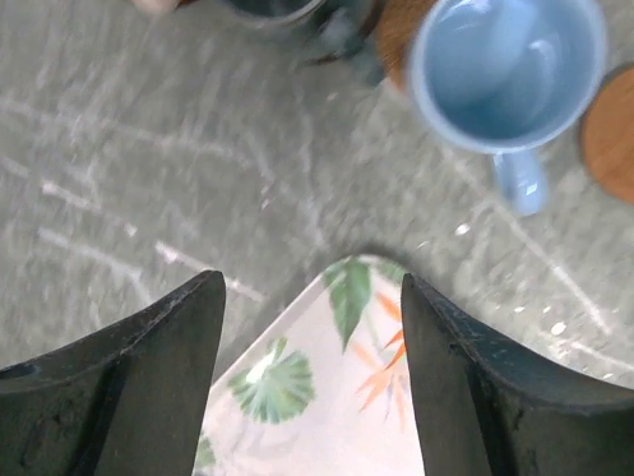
The spot at pixel <189, 92> closer than the spot at pixel <606, 7>?

nope

The spot at pixel <59, 116> closer than the spot at pixel <464, 29>?

nope

The spot at pixel <384, 309> closer than the spot at pixel <600, 26>?

nope

